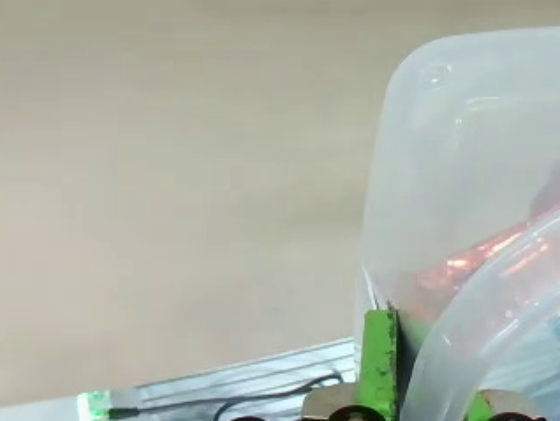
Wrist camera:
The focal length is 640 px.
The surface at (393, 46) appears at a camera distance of 13.3 in.
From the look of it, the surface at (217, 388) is 29.5 in from the camera.
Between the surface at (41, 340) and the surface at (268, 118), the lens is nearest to the surface at (268, 118).
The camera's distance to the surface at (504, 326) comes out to 4.2 in.
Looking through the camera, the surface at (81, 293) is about 16.2 in away.
